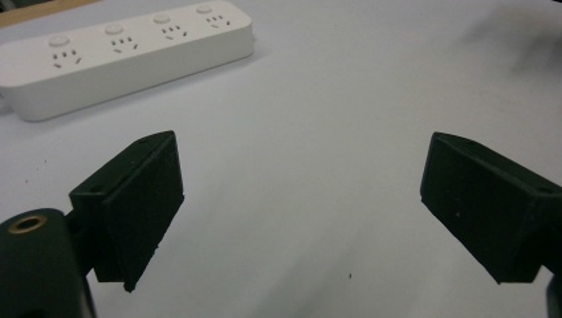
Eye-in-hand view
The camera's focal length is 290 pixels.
Q1. What's the camera depth reading for pixel (81, 227) (centimetres)? Round it. Just the number.
A1. 6

Q2. Which object, the power strip at pixel (118, 53) or pixel (528, 240), has more distance to the camera?
A2. power strip at pixel (118, 53)

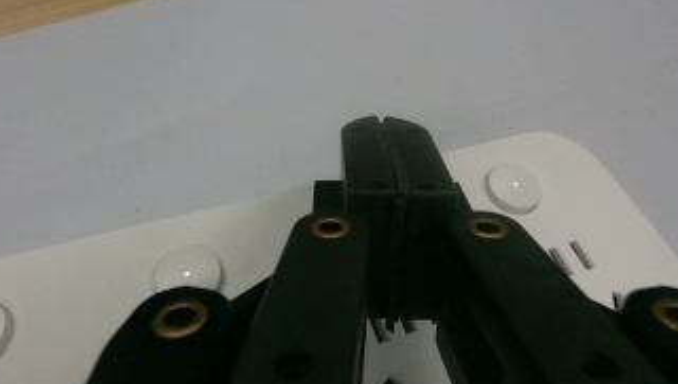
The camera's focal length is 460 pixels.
Q3. What's the camera depth reading for the power strip at pixel (58, 291) (centimetres)? Round it. Just the number.
A3. 10

Q4. Which object, pixel (136, 145) or pixel (217, 11), has more distance to the camera?
A4. pixel (217, 11)

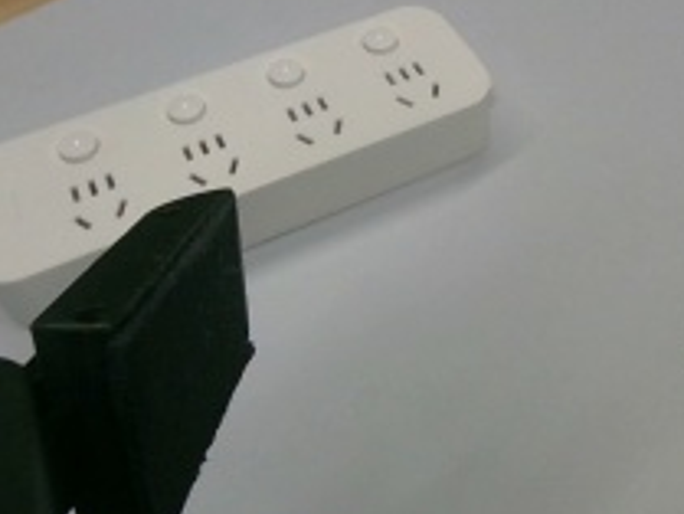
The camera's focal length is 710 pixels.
Q5. What's the camera depth reading for pixel (263, 302) (centimetres)? Round it. Just the number.
A5. 27

Q6. Which object, pixel (469, 34) or the strip at pixel (230, 145), has more distance to the camera?
A6. pixel (469, 34)

